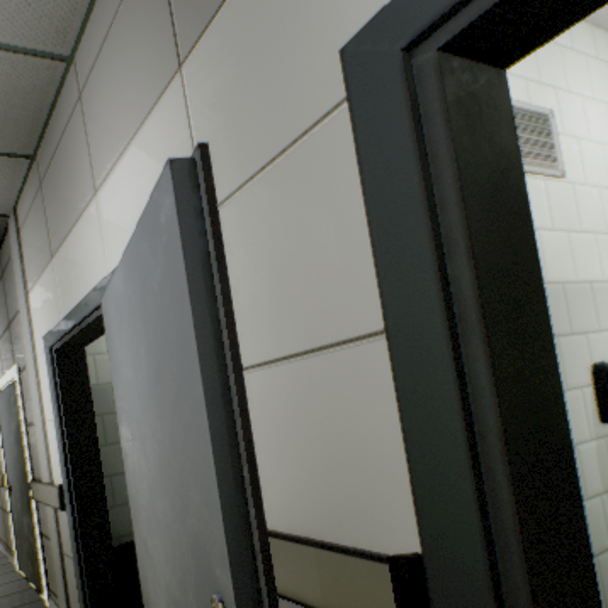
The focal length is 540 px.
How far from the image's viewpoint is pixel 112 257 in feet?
8.03

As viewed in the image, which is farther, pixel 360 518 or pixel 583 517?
pixel 360 518

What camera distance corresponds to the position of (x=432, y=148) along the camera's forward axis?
3.52ft

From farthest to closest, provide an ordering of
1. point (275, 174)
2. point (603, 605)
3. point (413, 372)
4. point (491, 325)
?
point (603, 605) > point (275, 174) > point (413, 372) > point (491, 325)

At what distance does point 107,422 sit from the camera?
4184 mm

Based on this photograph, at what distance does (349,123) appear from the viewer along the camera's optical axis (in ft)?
4.07

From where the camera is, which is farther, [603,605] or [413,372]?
[603,605]

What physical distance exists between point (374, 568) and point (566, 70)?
9.74 feet

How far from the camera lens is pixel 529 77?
2.99 metres

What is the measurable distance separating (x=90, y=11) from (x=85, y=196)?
2.57ft

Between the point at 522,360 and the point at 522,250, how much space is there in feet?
0.69

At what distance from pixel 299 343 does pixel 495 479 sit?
22.9 inches

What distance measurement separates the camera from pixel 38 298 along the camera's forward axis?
3.76 metres

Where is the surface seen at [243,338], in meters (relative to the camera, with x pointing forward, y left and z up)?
(1.59, 0.18, -0.11)

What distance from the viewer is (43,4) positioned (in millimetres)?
2360

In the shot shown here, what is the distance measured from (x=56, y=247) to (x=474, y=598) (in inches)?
120

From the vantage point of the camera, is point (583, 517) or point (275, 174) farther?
point (275, 174)

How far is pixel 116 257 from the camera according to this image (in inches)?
95.0

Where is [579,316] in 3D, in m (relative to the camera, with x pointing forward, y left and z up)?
(2.83, -1.29, -0.09)

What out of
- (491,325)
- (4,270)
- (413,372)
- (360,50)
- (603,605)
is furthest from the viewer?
(4,270)

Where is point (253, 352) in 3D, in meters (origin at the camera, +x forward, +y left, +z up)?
(1.55, 0.15, -0.15)

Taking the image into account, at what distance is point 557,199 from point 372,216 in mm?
2086

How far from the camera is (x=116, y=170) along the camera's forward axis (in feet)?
7.73
